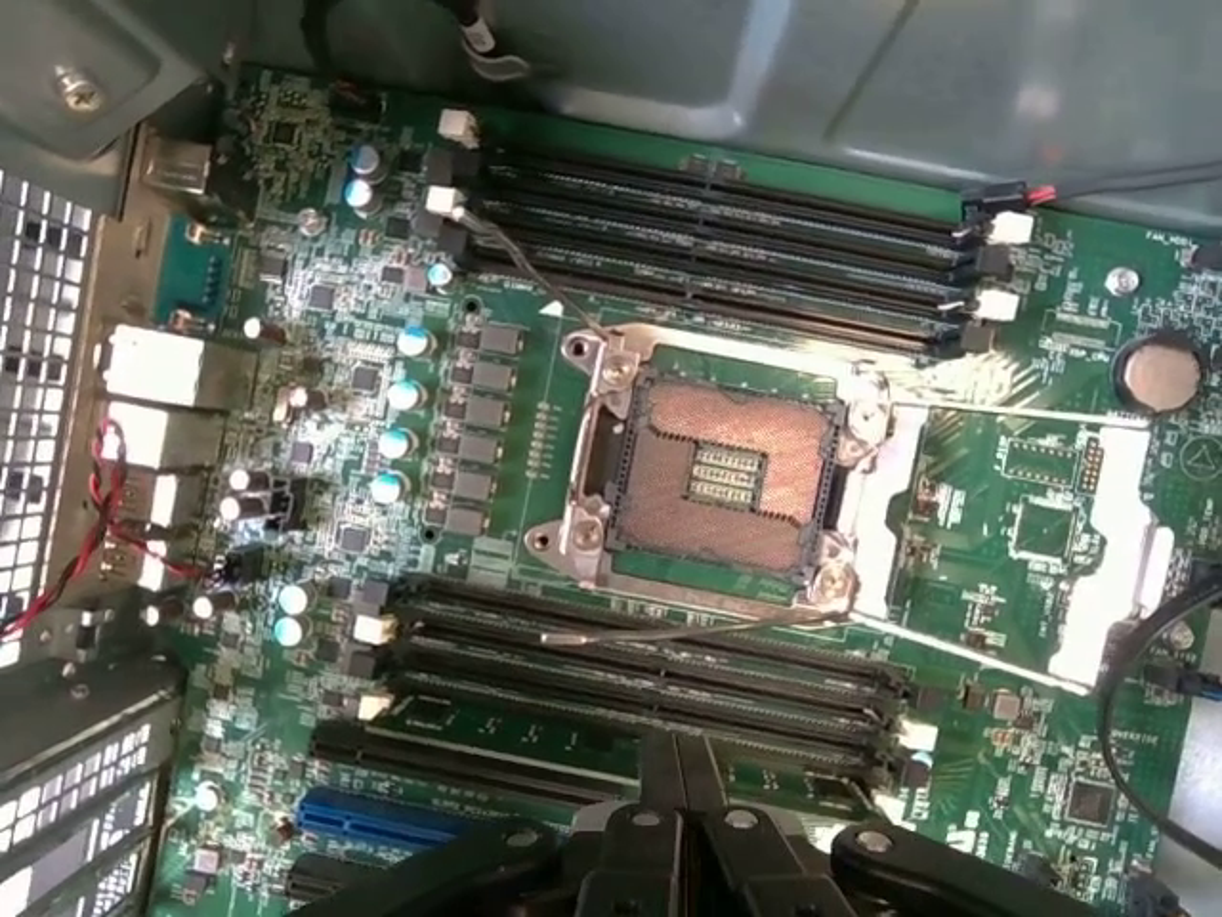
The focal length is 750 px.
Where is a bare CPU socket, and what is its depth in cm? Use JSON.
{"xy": [718, 478], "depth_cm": 21.4}
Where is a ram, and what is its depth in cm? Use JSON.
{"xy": [642, 702], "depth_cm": 21.4}
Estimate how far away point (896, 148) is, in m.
0.20
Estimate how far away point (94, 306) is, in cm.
18.4
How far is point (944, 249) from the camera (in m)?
0.21
